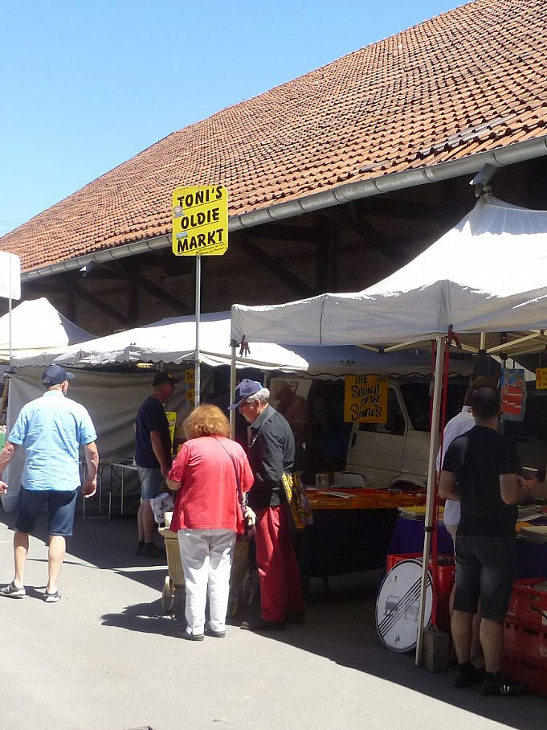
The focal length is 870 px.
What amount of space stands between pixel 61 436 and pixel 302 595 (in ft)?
7.40

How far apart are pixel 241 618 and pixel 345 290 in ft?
17.7

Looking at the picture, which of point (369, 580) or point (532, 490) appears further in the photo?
point (369, 580)

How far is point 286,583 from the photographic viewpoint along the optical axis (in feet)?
21.1

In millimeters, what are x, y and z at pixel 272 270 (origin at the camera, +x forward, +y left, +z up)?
(11570, 11, 1250)

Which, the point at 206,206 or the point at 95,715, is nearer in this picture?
the point at 95,715

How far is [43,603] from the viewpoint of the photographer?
22.4 ft

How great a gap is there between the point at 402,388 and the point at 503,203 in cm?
349

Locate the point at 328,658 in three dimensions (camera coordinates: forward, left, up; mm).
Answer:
(5594, -350, -1874)

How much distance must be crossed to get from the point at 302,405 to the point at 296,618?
3.78m

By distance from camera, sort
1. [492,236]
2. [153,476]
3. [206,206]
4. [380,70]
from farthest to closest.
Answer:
[380,70] > [153,476] > [206,206] > [492,236]

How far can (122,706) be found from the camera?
4.57 m

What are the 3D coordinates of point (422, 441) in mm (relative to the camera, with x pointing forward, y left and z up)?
(9398, -1607, -825)

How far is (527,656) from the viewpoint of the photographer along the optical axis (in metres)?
5.03

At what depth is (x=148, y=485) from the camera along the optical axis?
9.16 m

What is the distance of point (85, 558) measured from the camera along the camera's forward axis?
8.84 meters

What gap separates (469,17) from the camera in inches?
620

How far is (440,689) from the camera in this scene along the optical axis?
500cm

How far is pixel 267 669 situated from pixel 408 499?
2709 mm

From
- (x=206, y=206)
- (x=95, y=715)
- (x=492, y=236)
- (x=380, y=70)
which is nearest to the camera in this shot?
(x=95, y=715)

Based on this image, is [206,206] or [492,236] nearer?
[492,236]

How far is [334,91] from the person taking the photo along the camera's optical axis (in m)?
15.4

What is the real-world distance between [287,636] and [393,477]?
378cm
